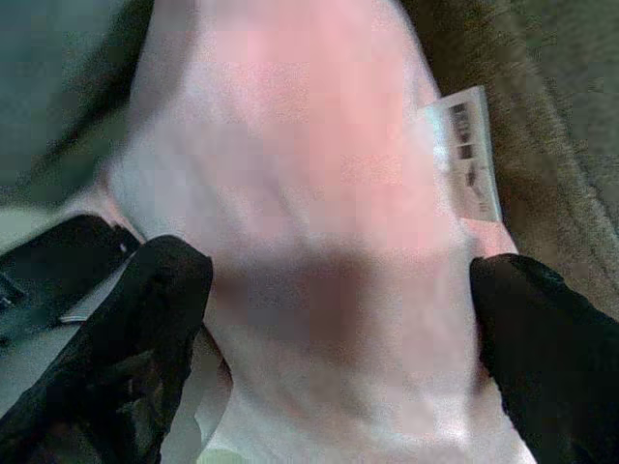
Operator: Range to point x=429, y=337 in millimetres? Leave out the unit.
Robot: 88
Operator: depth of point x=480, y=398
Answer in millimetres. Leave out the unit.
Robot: 92
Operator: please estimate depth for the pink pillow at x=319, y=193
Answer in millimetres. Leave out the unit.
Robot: 87
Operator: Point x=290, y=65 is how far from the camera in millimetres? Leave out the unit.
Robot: 83
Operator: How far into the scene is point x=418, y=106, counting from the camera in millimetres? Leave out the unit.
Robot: 88
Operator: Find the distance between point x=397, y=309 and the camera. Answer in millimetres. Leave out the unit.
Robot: 88
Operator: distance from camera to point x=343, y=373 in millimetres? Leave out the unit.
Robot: 95
